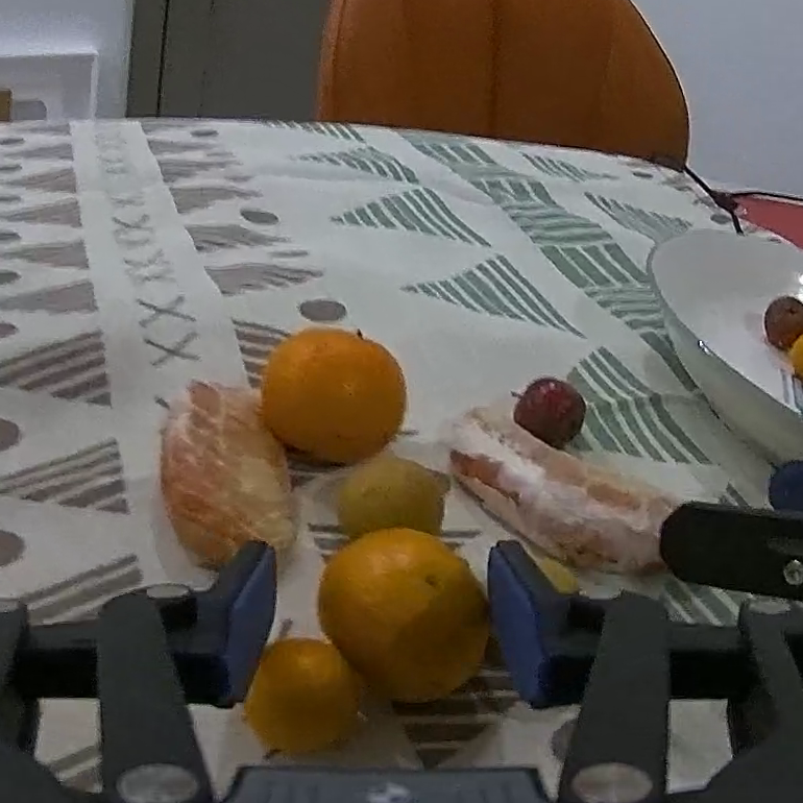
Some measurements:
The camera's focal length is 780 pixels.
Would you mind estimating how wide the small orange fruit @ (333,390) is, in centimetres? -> That'd be about 4.1 cm.
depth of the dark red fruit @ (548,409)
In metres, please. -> The dark red fruit @ (548,409) sits about 0.245 m away.
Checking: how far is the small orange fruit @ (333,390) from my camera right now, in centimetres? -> 21.5 cm.
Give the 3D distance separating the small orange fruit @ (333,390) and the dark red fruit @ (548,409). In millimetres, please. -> About 73 mm, straight-line.
